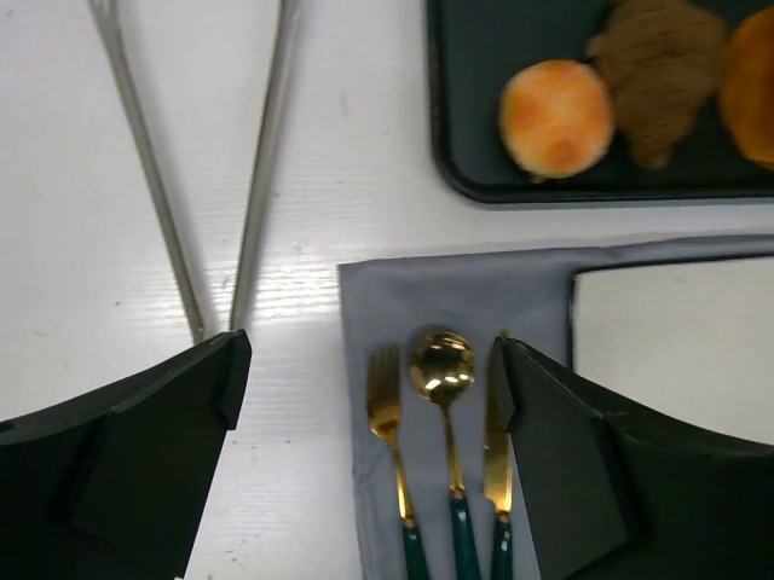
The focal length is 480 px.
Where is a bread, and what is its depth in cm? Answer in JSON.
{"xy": [558, 123], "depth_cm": 26.4}
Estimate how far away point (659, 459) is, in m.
0.063
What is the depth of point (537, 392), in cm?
11.4
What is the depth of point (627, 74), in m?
0.254
